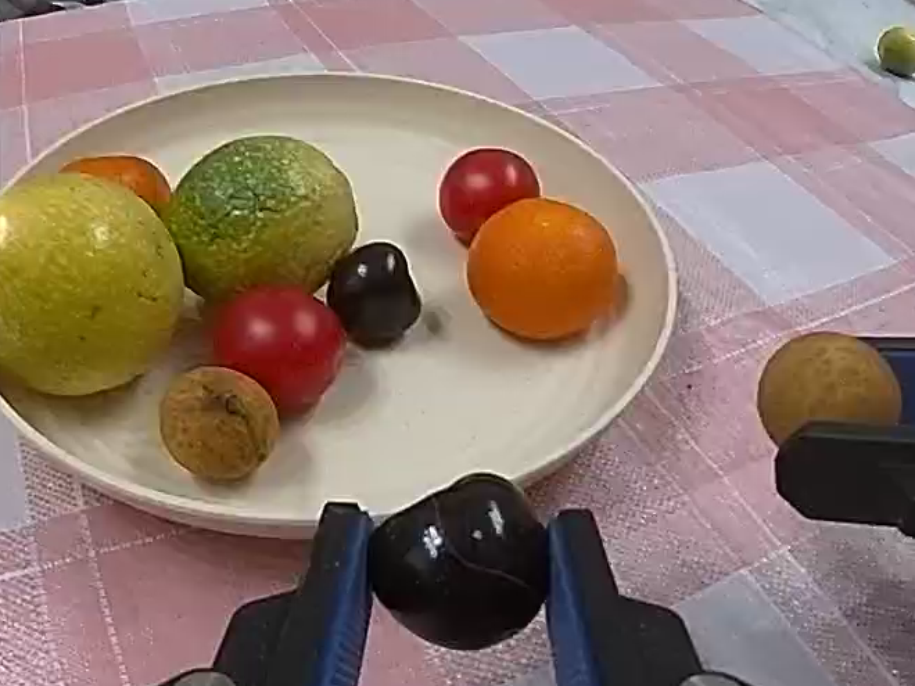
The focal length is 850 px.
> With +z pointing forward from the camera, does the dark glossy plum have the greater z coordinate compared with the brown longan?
No.
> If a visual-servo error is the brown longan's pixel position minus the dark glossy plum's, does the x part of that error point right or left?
Left.
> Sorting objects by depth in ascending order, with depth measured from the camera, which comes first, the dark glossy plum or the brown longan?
The dark glossy plum.
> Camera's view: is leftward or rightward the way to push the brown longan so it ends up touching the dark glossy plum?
Rightward.
